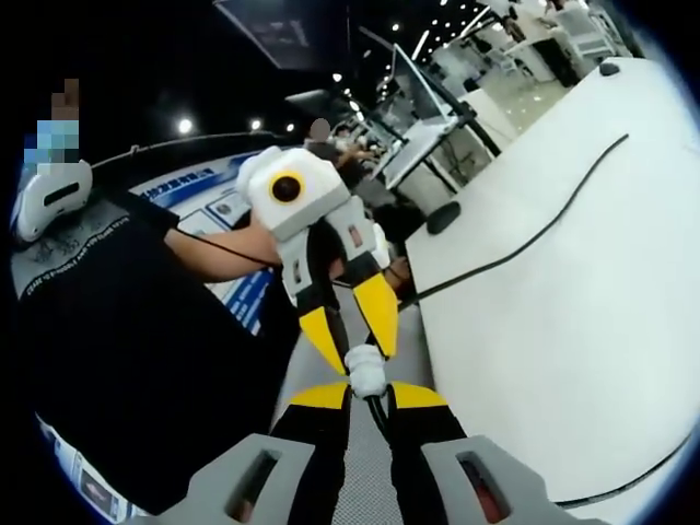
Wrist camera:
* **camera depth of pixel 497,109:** 51 inches
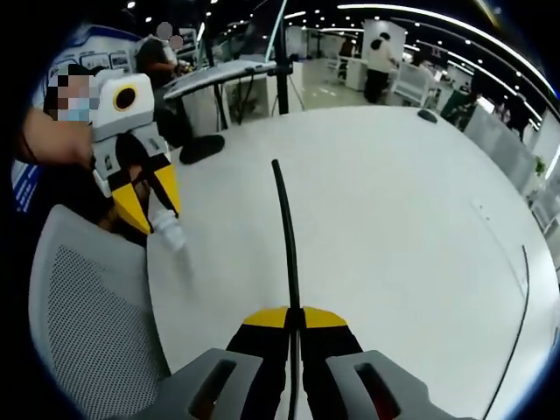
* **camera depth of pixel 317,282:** 7 inches
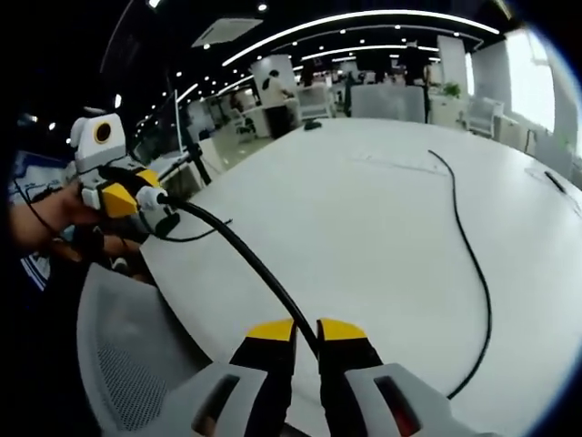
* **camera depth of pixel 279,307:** 10 inches
